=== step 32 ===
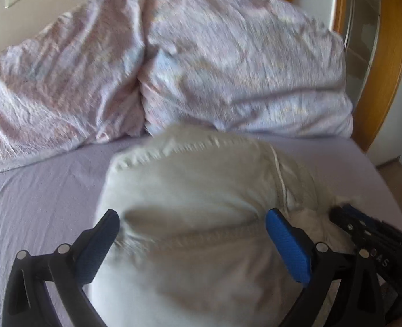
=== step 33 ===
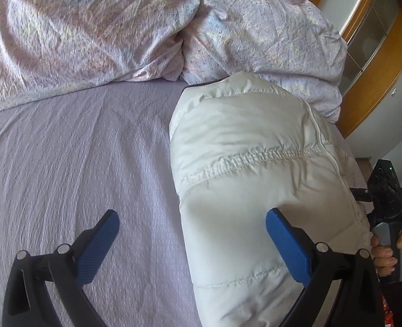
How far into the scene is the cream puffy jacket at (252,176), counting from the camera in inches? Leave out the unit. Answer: 4.5
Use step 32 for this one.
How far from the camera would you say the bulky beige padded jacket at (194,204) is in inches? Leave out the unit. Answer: 4.3
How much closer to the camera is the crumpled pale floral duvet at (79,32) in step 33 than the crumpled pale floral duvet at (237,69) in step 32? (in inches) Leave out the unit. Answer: 4.5
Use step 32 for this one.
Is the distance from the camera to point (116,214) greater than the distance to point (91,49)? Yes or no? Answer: no
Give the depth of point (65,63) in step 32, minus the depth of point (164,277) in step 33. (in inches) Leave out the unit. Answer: 2.3
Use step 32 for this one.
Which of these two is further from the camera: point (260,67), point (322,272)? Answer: point (260,67)
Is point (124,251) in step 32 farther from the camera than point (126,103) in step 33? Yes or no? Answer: no
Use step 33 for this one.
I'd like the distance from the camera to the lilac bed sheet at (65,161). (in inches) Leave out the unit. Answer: 7.2
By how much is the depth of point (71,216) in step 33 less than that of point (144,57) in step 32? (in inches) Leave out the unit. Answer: 4.8
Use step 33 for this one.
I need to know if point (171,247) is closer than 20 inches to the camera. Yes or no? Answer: yes
